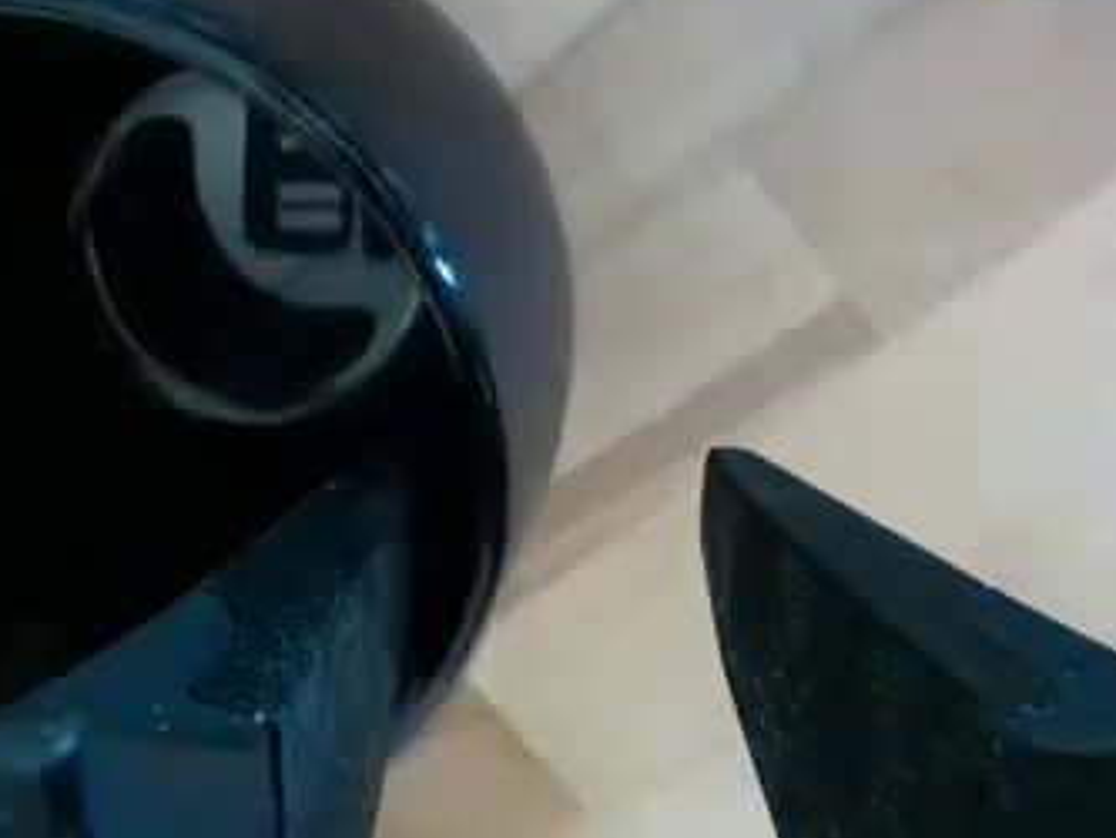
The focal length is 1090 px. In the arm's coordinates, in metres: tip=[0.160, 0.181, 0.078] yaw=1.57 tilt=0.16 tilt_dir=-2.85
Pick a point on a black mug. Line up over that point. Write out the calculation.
Black mug: pixel (216, 155)
Going straight down, the gripper lands at: (532, 305)
Error right in the image ≈ -0.054 m
Error up in the image ≈ 0.028 m
Image right, in the arm's axes = (cos(yaw), sin(yaw)) = (cos(1.57), sin(1.57)) = (0.001, 1.000)
Image up, in the arm's axes = (-sin(yaw), cos(yaw)) = (-1.000, 0.001)
Move = error right × image right + error up × image up = -0.054 × (0.001, 1.000) + 0.028 × (-1.000, 0.001) = (-0.028, -0.054) m
Goal = tip + move = (0.160, 0.181) + (-0.028, -0.054) = (0.132, 0.127) m
Distance to move = √((-0.028)² + (-0.054)²) = 0.061 m
Lined up before moving (within 0.02 m)? 0.061 ≥ 0.02, so no
